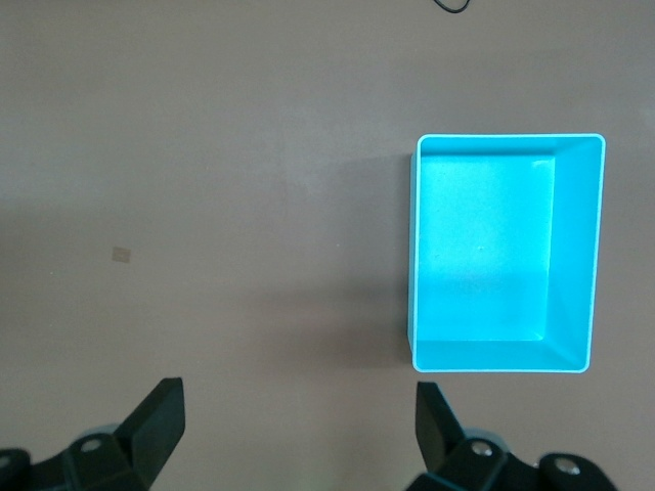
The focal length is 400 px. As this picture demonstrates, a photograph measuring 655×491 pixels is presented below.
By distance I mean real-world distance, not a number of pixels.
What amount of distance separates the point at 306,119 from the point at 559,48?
392 millimetres

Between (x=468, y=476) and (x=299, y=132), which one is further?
(x=299, y=132)

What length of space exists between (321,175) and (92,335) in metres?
0.462

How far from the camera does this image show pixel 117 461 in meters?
0.102

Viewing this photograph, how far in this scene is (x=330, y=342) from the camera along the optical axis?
2.106ft

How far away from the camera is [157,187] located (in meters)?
0.625

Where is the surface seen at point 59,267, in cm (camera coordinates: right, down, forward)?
(-44.2, 3.3, 64.2)

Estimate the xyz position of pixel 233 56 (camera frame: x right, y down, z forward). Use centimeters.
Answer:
(-14.7, -29.1, 60.1)

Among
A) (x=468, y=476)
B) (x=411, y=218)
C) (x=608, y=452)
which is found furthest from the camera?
(x=608, y=452)

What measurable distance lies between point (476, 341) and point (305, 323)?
0.277 meters

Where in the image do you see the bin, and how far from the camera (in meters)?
(505,252), 0.620 meters

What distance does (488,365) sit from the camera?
0.558m

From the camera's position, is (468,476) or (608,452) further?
(608,452)

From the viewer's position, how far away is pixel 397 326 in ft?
2.088

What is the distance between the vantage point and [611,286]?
0.618 metres

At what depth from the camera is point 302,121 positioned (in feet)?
1.995

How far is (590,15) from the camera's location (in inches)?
22.83

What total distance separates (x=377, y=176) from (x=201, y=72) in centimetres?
31.5
